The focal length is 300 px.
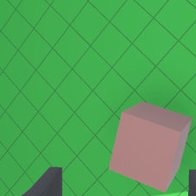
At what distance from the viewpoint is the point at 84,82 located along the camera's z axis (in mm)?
273

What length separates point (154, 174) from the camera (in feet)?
0.684

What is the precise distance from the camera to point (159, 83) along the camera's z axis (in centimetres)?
24.0

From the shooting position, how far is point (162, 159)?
20.4cm

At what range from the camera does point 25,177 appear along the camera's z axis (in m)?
0.319
